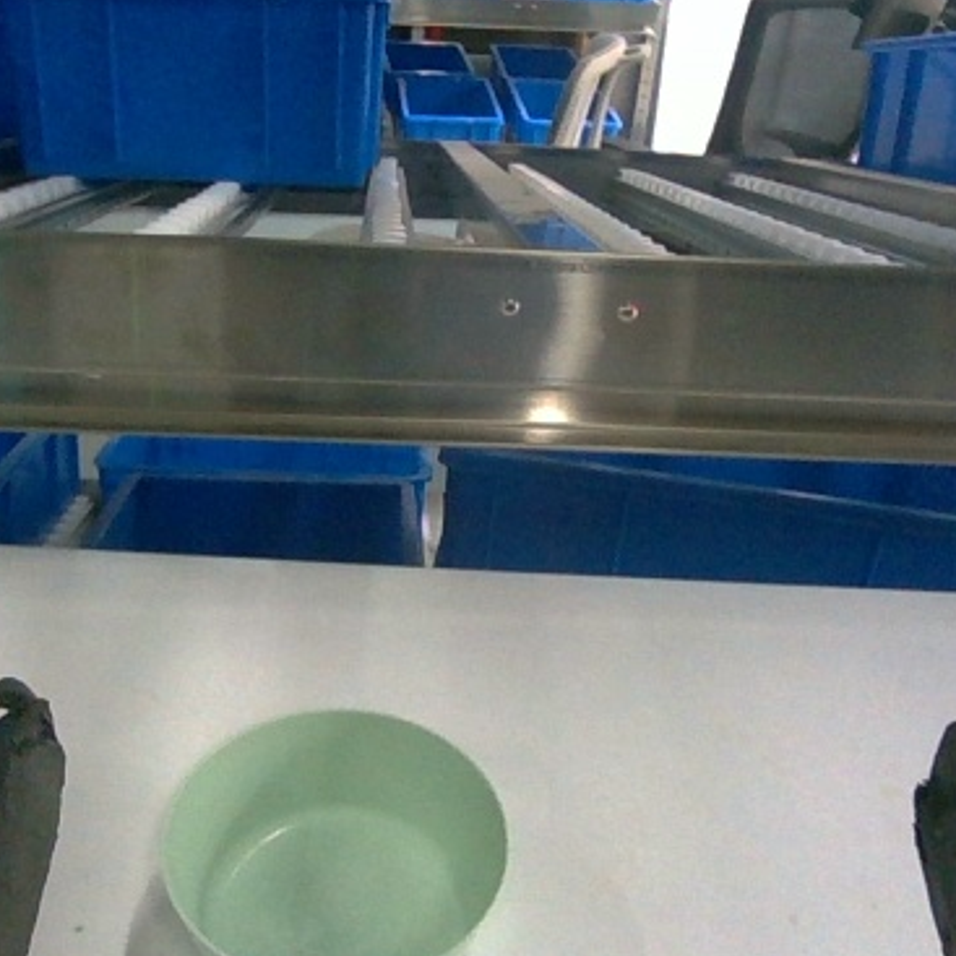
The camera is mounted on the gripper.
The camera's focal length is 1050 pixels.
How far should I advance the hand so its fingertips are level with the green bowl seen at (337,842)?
roughly 0.211 m
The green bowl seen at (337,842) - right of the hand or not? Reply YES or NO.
NO
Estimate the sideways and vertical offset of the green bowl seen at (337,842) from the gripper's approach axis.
0.038 m left / 0.251 m down
